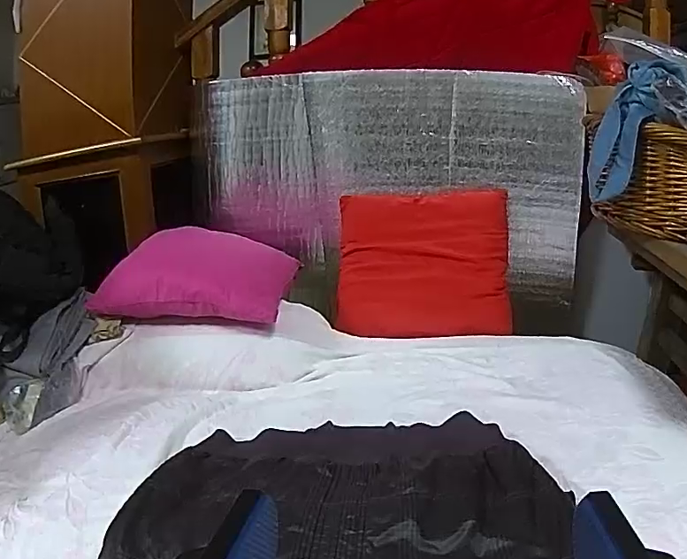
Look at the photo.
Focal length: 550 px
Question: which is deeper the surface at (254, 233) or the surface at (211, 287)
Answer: the surface at (254, 233)

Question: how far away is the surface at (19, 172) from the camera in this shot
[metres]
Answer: 1.196 meters

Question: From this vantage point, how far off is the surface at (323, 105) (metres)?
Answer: 1.255 meters

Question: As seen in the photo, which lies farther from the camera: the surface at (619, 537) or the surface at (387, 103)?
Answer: the surface at (387, 103)

